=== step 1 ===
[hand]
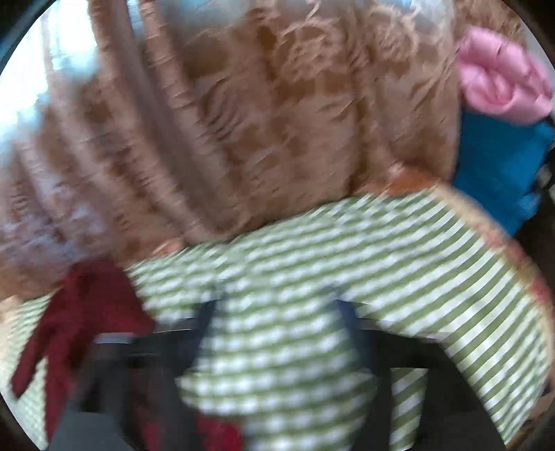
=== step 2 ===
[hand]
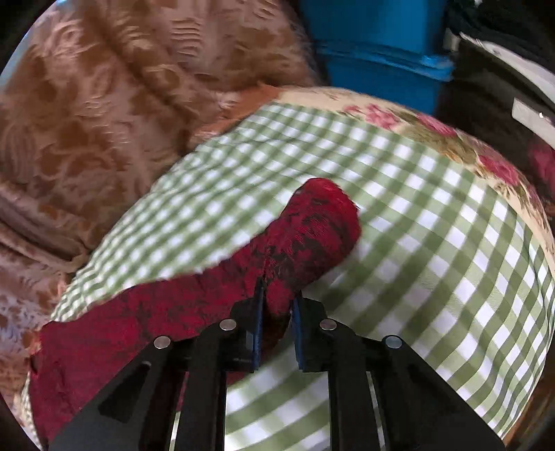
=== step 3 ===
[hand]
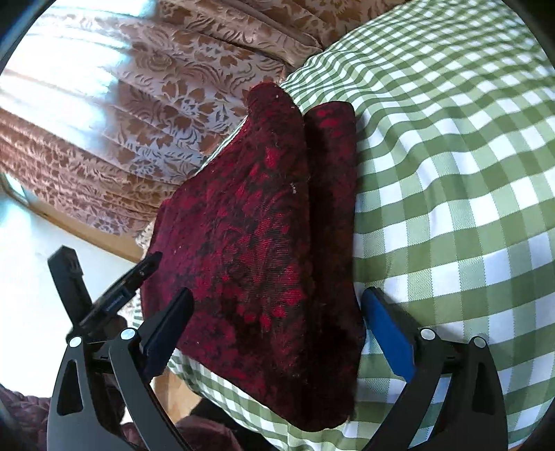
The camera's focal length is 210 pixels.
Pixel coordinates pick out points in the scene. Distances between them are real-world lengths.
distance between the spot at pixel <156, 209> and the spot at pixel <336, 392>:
99.1 cm
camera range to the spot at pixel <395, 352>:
6.9 cm
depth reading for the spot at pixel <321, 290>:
11.0 cm
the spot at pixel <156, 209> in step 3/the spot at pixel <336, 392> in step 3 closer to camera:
The spot at pixel <336, 392> in step 3
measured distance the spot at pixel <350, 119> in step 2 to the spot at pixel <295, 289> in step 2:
21.4 cm
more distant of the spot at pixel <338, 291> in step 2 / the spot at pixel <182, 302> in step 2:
The spot at pixel <182, 302> in step 2
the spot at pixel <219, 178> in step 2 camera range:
25.9 cm
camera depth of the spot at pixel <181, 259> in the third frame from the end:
36.5 cm
